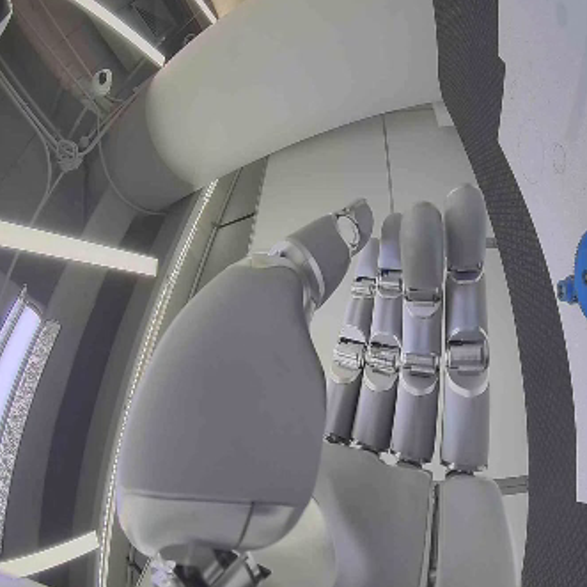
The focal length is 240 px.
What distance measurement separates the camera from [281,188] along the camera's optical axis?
1560 millimetres

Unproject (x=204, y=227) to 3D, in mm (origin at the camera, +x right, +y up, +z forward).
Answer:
(-773, 460, 2001)

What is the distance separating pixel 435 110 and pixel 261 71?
3.412 ft

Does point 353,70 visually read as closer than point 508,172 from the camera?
No

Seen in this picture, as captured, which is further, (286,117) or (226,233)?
(226,233)

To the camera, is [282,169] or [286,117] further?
[282,169]

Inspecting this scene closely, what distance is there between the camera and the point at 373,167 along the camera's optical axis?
1311mm

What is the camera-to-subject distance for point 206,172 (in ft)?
5.139

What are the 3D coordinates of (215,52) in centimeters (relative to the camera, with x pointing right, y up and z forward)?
(-42.1, 101.8, 100.6)

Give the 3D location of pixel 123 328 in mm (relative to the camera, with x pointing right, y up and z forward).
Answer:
(-1276, -201, 1546)

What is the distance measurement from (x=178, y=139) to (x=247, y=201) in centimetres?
75.5

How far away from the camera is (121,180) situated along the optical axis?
1.595 m

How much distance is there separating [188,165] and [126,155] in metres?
0.541

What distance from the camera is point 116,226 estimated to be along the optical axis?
1624 millimetres

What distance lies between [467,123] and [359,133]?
1.235 metres

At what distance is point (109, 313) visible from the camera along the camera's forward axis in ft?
5.095

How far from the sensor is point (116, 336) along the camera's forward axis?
5.122 feet

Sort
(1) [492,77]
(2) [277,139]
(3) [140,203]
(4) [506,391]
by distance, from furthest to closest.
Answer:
(3) [140,203] → (2) [277,139] → (4) [506,391] → (1) [492,77]

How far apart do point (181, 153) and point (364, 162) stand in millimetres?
1193

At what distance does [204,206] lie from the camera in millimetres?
1909

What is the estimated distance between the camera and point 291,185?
1.530 metres

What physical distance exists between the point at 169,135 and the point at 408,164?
1500 millimetres

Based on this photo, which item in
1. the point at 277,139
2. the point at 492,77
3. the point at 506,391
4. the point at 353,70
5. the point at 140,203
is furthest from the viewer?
the point at 140,203
